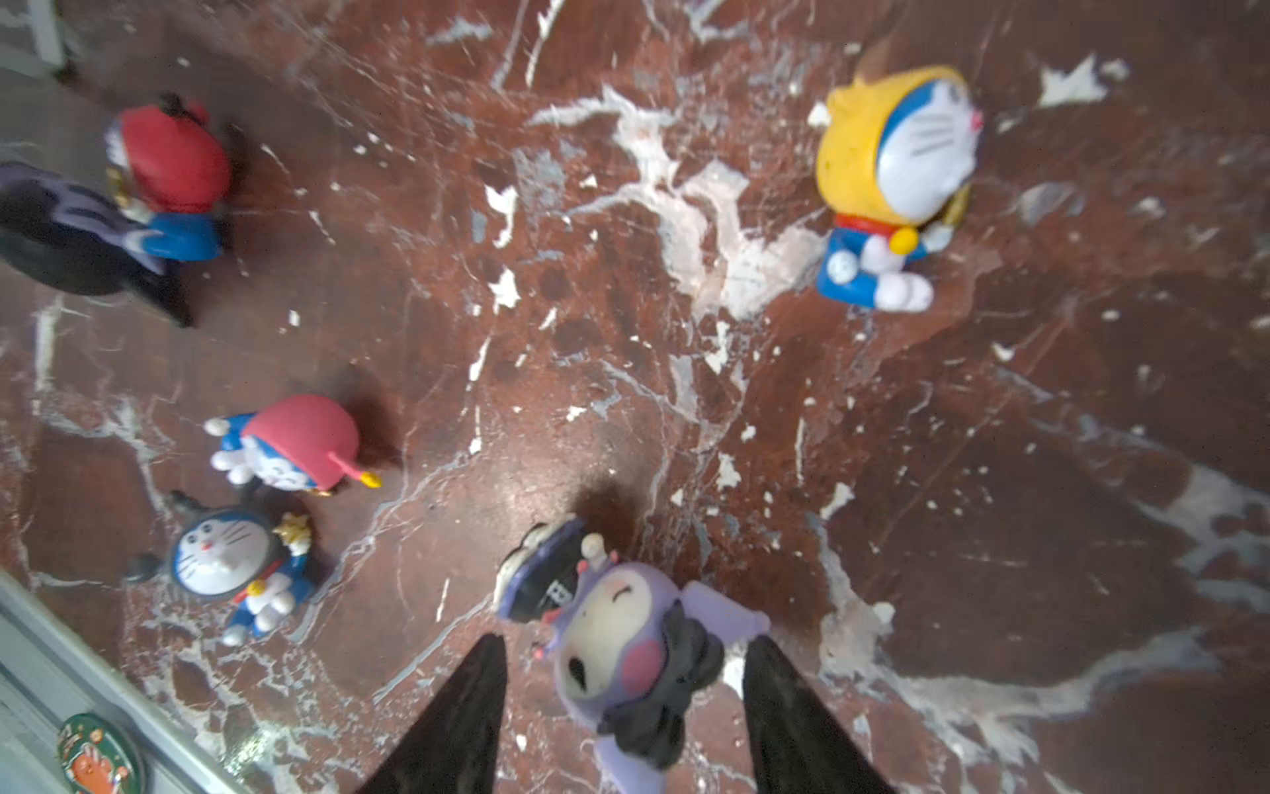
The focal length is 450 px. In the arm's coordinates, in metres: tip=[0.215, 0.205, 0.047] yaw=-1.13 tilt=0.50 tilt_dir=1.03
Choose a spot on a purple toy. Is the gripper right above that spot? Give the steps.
Purple toy: at (632, 660)
Where the gripper would land: (620, 641)
Offset right in the picture ~ 0.003 m
Offset up in the picture ~ -0.004 m
Picture right, in the arm's axes = (cos(yaw), sin(yaw)) = (cos(-1.13), sin(-1.13)) = (0.427, -0.904)
Picture up, in the arm's axes = (-sin(yaw), cos(yaw)) = (0.904, 0.427)
Move = offset right * picture right + offset up * picture up = 0.003 * (0.427, -0.904) + (-0.004) * (0.904, 0.427) = (-0.002, -0.004) m
Goal = tip + move = (0.215, 0.205) + (-0.002, -0.004) = (0.213, 0.201) m
Length of the move = sqrt((-0.002)**2 + (-0.004)**2) = 0.004 m
Lined up (within 0.02 m)? 0.004 < 0.02, so yes
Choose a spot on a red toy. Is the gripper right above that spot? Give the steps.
Red toy: at (172, 164)
Where the gripper would land: (620, 641)
Offset right in the picture ~ -0.145 m
Offset up in the picture ~ 0.117 m
Picture right, in the arm's axes = (cos(yaw), sin(yaw)) = (cos(-1.13), sin(-1.13)) = (0.427, -0.904)
Picture up, in the arm's axes = (-sin(yaw), cos(yaw)) = (0.904, 0.427)
Move = offset right * picture right + offset up * picture up = -0.145 * (0.427, -0.904) + 0.117 * (0.904, 0.427) = (0.044, 0.181) m
Goal = tip + move = (0.215, 0.205) + (0.044, 0.181) = (0.259, 0.386) m
Length of the move = sqrt(0.044**2 + 0.181**2) = 0.186 m
Lined up (within 0.02 m)? 0.186 >= 0.02, so no
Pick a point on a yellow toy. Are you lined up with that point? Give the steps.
Yellow toy: at (893, 179)
Where the gripper would land: (620, 641)
Offset right in the picture ~ 0.053 m
Offset up in the picture ~ 0.090 m
Picture right, in the arm's axes = (cos(yaw), sin(yaw)) = (cos(-1.13), sin(-1.13)) = (0.427, -0.904)
Picture up, in the arm's axes = (-sin(yaw), cos(yaw)) = (0.904, 0.427)
Move = offset right * picture right + offset up * picture up = 0.053 * (0.427, -0.904) + 0.090 * (0.904, 0.427) = (0.104, -0.009) m
Goal = tip + move = (0.215, 0.205) + (0.104, -0.009) = (0.319, 0.196) m
Length of the move = sqrt(0.104**2 + (-0.009)**2) = 0.104 m
Lined up (within 0.02 m)? 0.104 >= 0.02, so no
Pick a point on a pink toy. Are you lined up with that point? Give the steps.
Pink toy: at (295, 447)
Where the gripper would land: (620, 641)
Offset right in the picture ~ -0.099 m
Offset up in the picture ~ 0.036 m
Picture right, in the arm's axes = (cos(yaw), sin(yaw)) = (cos(-1.13), sin(-1.13)) = (0.427, -0.904)
Picture up, in the arm's axes = (-sin(yaw), cos(yaw)) = (0.904, 0.427)
Move = offset right * picture right + offset up * picture up = -0.099 * (0.427, -0.904) + 0.036 * (0.904, 0.427) = (-0.010, 0.105) m
Goal = tip + move = (0.215, 0.205) + (-0.010, 0.105) = (0.205, 0.310) m
Length of the move = sqrt((-0.010)**2 + 0.105**2) = 0.105 m
Lined up (within 0.02 m)? 0.105 >= 0.02, so no
